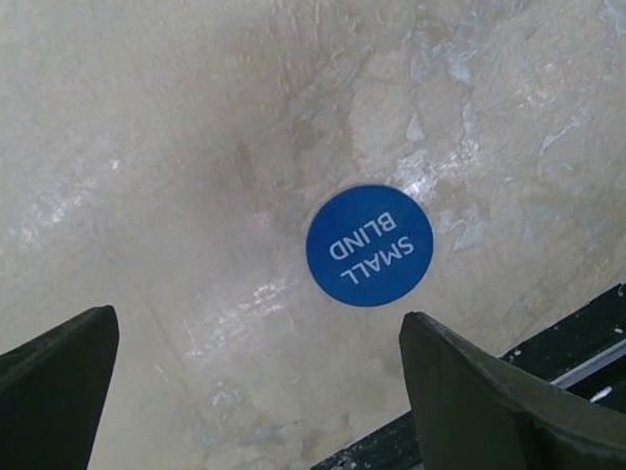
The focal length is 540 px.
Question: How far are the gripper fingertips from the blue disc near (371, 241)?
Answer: 74 mm

